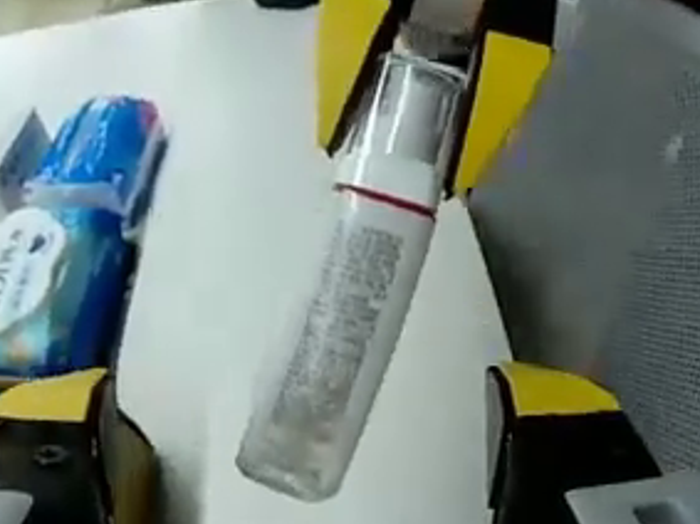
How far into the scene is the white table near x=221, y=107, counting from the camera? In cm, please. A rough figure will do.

~53 centimetres

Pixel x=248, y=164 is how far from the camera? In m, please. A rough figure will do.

~0.47 metres

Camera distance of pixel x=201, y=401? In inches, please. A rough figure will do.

~12 inches

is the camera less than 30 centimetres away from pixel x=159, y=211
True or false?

false

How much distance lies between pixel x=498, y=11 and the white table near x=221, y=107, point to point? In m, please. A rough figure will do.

~0.44 metres

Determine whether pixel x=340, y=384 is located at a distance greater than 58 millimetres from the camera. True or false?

true

